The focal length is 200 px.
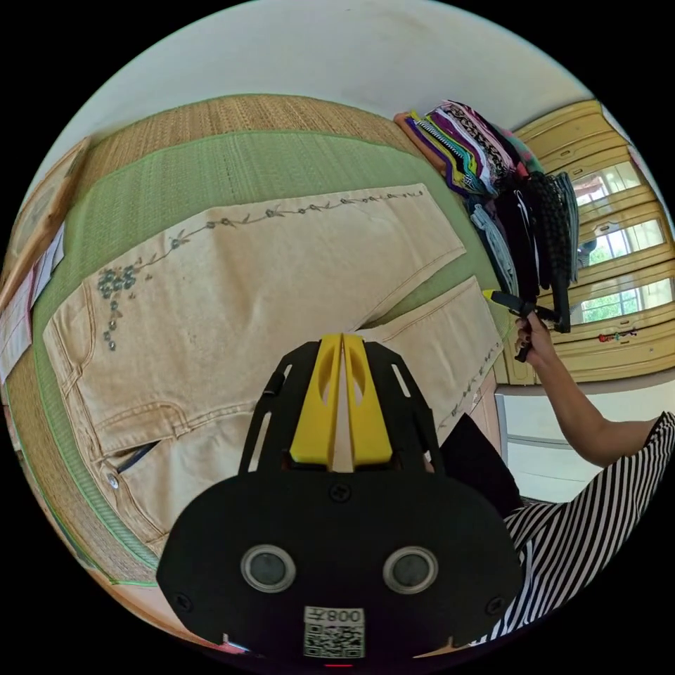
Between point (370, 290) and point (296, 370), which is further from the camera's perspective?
point (370, 290)

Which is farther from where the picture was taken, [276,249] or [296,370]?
[276,249]

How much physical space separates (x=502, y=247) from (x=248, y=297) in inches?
33.73

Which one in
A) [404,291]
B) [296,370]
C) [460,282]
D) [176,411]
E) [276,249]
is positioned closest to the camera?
[296,370]

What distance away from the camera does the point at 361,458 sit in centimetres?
6.1

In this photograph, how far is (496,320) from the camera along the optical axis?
52.6 centimetres

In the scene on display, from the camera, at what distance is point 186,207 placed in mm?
202

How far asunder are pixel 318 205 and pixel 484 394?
2.074 m

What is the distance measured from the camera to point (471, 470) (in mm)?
314

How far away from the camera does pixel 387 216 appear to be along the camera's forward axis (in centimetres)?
36.8

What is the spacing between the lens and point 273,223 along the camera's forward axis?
10.37 inches

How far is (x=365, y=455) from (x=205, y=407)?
19.5 centimetres

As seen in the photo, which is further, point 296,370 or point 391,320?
point 391,320

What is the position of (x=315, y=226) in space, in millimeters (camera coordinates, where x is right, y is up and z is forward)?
(-44, 197, 294)

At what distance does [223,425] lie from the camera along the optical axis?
18.3cm

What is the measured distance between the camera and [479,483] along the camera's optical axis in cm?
29.4

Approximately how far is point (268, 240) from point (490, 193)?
3.099ft

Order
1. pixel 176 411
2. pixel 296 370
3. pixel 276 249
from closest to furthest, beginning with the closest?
pixel 296 370
pixel 176 411
pixel 276 249

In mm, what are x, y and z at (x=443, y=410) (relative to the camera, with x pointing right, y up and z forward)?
(194, -128, 336)

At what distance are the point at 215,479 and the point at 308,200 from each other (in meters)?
0.440

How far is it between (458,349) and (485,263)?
1.485 feet

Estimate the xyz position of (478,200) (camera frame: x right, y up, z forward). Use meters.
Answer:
(0.547, 0.573, 0.548)

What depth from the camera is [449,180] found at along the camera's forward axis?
1.833 ft
